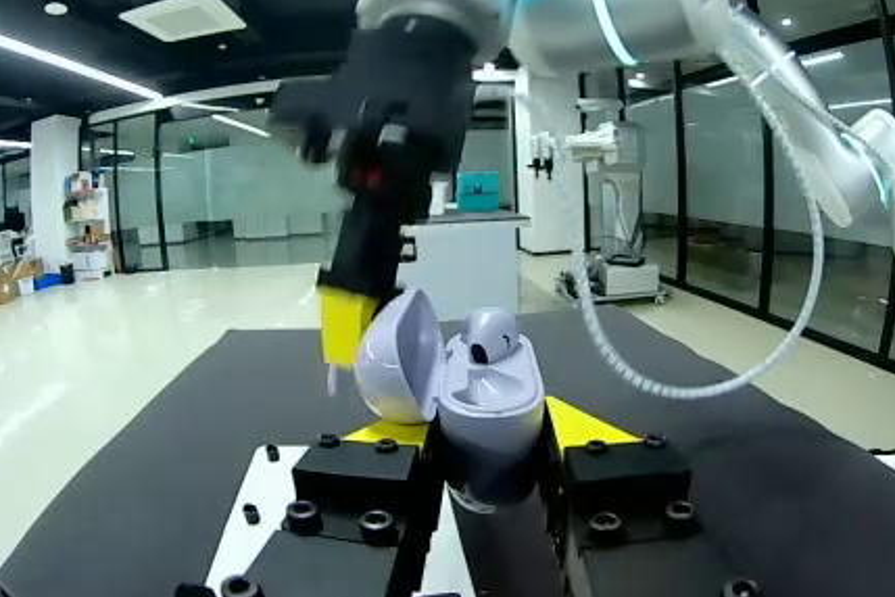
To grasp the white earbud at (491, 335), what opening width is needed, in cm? My estimate is 1.4 centimetres.
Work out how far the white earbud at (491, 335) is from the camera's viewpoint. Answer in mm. Its depth is about 110 millimetres.
